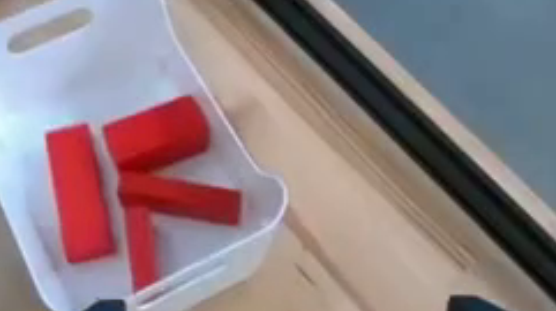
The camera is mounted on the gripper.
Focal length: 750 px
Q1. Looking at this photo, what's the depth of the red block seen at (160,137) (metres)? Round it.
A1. Around 0.47 m.

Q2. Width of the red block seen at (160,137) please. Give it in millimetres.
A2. 38 mm wide.

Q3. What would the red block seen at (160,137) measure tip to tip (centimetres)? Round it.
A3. Estimated 6 cm.

